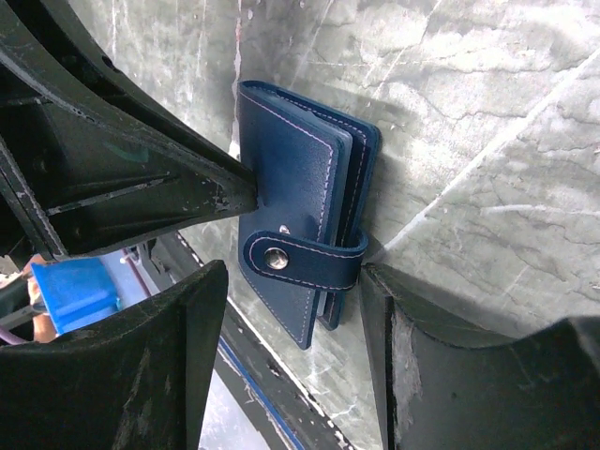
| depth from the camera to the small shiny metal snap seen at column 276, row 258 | 13.5 centimetres. |
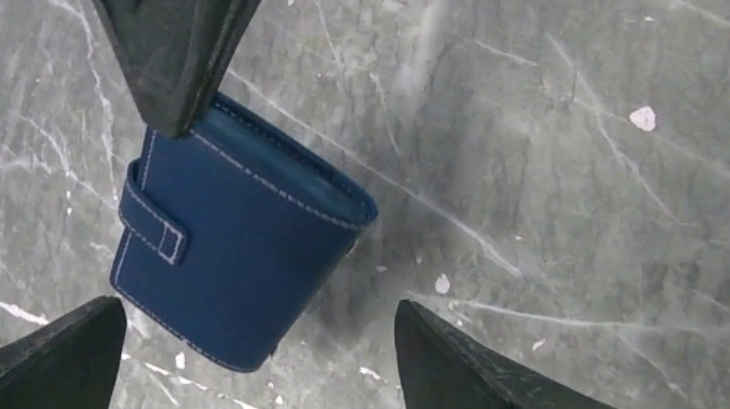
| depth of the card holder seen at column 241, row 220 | 18.2 centimetres. |
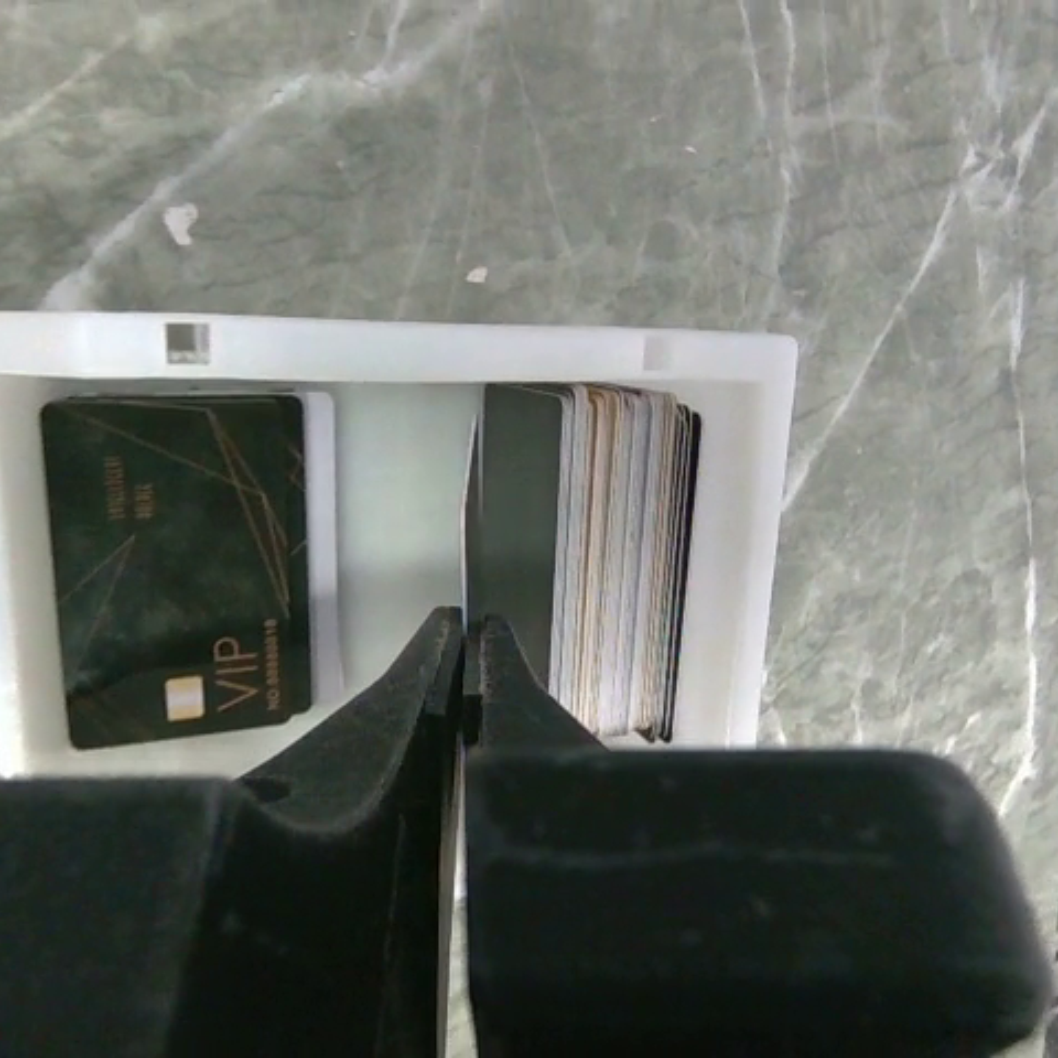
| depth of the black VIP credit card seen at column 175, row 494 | 20.9 centimetres. |
